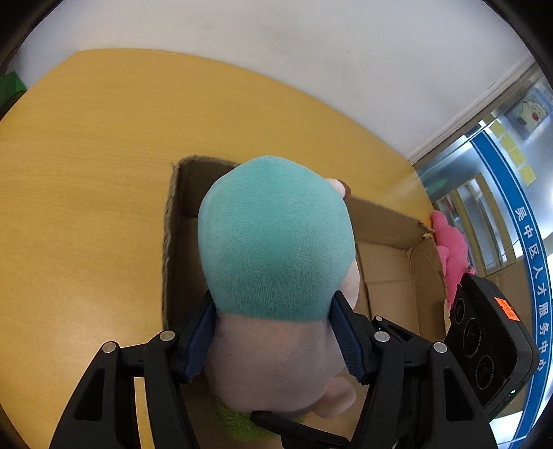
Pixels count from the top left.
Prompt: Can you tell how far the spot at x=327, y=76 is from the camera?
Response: The spot at x=327, y=76 sits 47.6 cm from the camera.

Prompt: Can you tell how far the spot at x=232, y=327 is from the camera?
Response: The spot at x=232, y=327 sits 9.3 cm from the camera.

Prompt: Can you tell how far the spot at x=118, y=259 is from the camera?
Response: The spot at x=118, y=259 sits 15.8 cm from the camera.

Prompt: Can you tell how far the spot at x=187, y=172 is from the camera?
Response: The spot at x=187, y=172 sits 15.8 cm from the camera.

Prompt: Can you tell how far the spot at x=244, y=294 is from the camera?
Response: The spot at x=244, y=294 sits 9.1 cm from the camera.

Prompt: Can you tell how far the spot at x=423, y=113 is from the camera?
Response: The spot at x=423, y=113 sits 55.5 cm from the camera.

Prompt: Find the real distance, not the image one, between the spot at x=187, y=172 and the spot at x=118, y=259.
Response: In the real scene, the spot at x=187, y=172 and the spot at x=118, y=259 are separated by 10.4 cm, point to point.

